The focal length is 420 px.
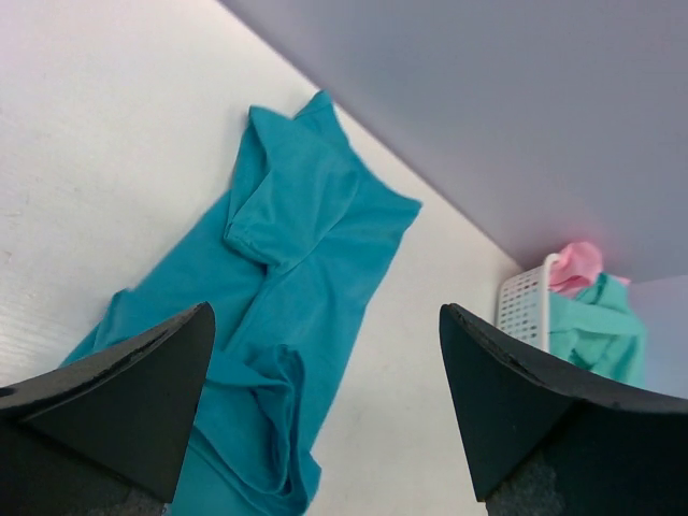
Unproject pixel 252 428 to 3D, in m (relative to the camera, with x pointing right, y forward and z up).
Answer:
(-0.061, 0.287, -0.113)

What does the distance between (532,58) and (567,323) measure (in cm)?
37.6

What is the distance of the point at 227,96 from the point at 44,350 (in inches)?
9.82

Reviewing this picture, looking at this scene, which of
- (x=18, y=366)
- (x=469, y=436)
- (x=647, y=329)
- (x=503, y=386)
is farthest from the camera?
(x=647, y=329)

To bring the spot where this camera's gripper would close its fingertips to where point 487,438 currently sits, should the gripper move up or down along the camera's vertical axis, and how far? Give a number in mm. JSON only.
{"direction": "down", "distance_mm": 25}

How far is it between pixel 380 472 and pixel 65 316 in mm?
301

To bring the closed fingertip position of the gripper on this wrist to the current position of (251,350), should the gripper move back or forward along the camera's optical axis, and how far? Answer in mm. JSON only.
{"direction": "forward", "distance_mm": 161}

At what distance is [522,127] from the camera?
0.471 m

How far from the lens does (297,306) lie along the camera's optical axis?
13.79 inches

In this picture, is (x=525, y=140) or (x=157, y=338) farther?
(x=525, y=140)

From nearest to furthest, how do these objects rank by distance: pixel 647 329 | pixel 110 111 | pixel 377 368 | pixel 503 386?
pixel 503 386, pixel 110 111, pixel 377 368, pixel 647 329

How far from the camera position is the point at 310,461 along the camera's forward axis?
1.037 feet

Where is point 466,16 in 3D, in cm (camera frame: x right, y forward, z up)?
(11.0, 37.2, 21.9)

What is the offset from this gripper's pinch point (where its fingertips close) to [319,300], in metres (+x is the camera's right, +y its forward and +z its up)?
(-0.014, 0.222, -0.016)

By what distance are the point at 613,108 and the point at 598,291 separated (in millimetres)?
318

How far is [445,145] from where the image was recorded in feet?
1.706

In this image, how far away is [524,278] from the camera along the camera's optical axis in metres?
0.617

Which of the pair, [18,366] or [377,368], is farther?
[377,368]

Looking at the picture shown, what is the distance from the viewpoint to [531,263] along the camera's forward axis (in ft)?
2.398

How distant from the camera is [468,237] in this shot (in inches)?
24.84

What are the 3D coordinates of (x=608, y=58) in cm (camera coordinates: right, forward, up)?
(24.4, 38.1, 18.6)

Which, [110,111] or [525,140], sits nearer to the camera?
[110,111]

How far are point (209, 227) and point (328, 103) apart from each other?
194mm

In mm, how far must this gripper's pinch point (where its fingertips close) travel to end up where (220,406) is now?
167

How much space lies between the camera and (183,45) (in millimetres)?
354

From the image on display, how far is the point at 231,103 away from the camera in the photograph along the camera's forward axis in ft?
1.235

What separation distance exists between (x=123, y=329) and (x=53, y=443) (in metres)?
0.205
